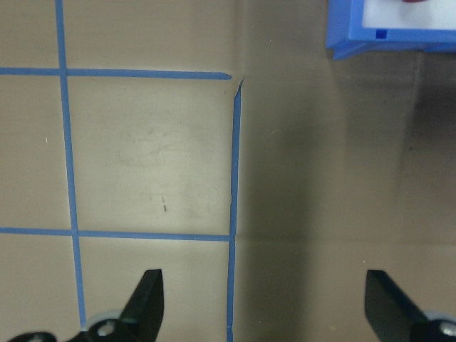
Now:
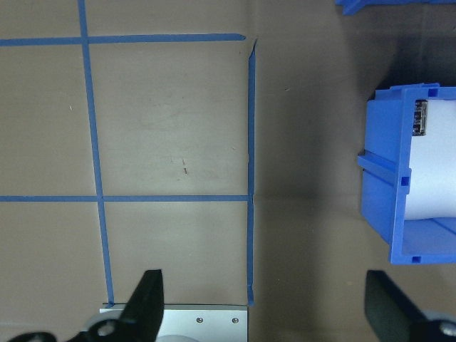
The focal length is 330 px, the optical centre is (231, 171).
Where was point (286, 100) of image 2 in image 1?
[272, 142]
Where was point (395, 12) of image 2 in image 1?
[388, 57]
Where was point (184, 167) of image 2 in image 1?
[164, 205]
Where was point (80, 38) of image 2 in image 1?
[58, 69]
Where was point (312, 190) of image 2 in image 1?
[296, 234]
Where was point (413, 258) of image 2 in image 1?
hidden
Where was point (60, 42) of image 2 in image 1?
[37, 72]
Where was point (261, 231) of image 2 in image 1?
[242, 272]
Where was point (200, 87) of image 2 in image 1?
[183, 125]
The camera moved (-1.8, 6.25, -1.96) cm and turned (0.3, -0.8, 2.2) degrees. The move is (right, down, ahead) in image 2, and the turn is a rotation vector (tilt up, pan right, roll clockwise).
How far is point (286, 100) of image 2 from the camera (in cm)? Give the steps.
Same point in image 1: (272, 142)
Lens distortion: small
Without the rotation = (272, 142) rotated by (-0.3, 0.8, -2.2) degrees = (276, 142)
Parallax in y = 142 - 100 = 42 px
Pixels from centre = 142 - 171 = -29 px
Depth = (focal length × move down - pixels from centre × move ahead) / parallax = (330 × 6.25 - (-29) × (-1.96)) / 42 = (2062.5 - 56.84) / 42 = 2005.66 / 42 = 47.8 cm
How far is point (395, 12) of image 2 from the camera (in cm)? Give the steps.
Same point in image 1: (388, 57)
Lens distortion: small
Without the rotation = (388, 57) rotated by (-0.3, 0.8, -2.2) degrees = (389, 52)
Parallax in y = 52 - 12 = 40 px
Pixels from centre = 52 - 171 = -119 px
Depth = (focal length × move down - pixels from centre × move ahead) / parallax = (330 × 6.25 - (-119) × (-1.96)) / 40 = (2062.5 - 233.24) / 40 = 1829.26 / 40 = 45.7 cm
